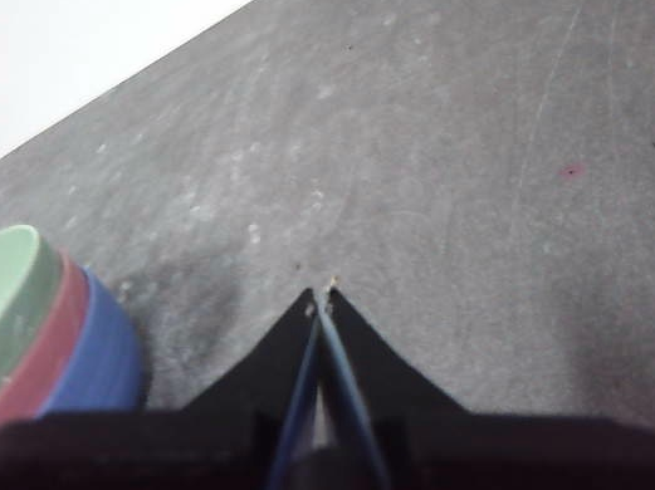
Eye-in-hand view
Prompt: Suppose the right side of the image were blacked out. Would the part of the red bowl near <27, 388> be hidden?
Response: no

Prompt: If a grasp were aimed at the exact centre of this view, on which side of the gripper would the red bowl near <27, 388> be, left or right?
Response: left

